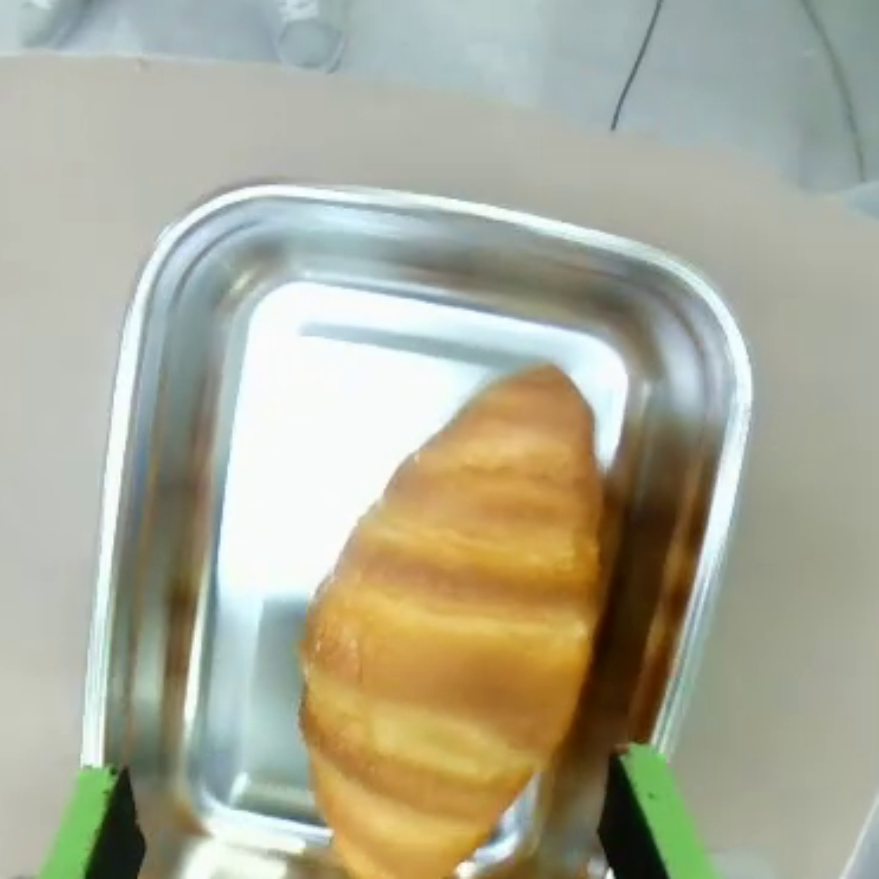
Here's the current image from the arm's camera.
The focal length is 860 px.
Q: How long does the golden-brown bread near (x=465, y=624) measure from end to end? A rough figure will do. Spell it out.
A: one hundred twenty-seven millimetres
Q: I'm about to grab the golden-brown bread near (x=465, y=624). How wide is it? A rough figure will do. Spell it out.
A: sixty-six millimetres
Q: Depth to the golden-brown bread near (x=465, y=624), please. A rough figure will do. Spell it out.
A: one hundred eighty-five millimetres
